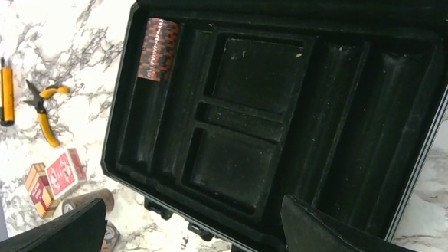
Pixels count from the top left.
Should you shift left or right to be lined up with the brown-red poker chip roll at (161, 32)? left
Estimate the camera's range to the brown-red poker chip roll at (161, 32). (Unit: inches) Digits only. 13.0
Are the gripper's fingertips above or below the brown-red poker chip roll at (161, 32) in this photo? below
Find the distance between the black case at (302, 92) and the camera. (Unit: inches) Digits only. 10.7
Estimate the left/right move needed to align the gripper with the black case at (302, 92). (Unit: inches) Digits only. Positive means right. +3.7
